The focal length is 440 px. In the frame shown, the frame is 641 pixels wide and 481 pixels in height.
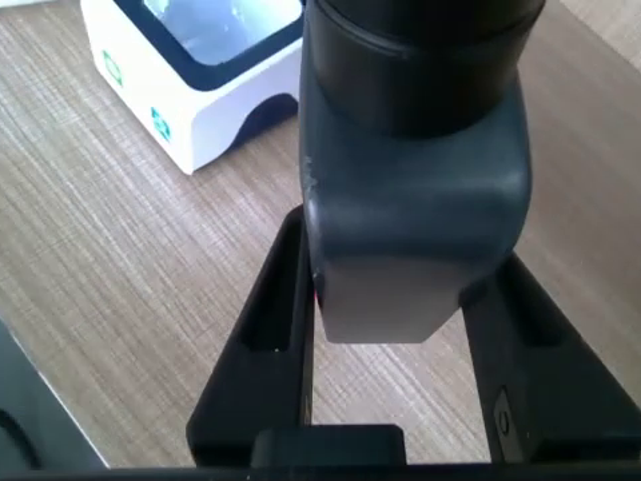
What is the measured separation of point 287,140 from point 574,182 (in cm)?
21.2

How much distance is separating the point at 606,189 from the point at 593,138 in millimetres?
45

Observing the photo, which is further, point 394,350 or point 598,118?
point 598,118

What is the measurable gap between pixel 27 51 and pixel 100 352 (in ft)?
0.643

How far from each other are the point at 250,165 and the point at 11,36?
17.0cm

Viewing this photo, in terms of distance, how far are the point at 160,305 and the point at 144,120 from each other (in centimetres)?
11.2

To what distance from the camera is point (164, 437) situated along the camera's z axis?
8.30 inches

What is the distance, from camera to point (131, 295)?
0.233 metres

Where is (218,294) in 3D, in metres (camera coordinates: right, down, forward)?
(-0.055, 0.029, 0.240)

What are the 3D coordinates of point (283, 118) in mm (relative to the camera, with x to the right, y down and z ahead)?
(-23, -79, 282)

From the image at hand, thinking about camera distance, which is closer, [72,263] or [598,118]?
[72,263]

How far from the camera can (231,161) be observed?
27.1 cm

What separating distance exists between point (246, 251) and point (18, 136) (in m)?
0.148

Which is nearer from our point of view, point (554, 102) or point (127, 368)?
point (127, 368)

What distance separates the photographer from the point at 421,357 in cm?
24.4

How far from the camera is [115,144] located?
0.264 metres

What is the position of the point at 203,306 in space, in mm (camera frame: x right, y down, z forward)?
(-62, 35, 236)

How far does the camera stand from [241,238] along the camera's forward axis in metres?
0.252

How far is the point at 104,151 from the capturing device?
10.30 inches

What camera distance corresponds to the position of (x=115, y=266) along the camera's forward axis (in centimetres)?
23.7

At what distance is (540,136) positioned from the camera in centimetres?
32.0
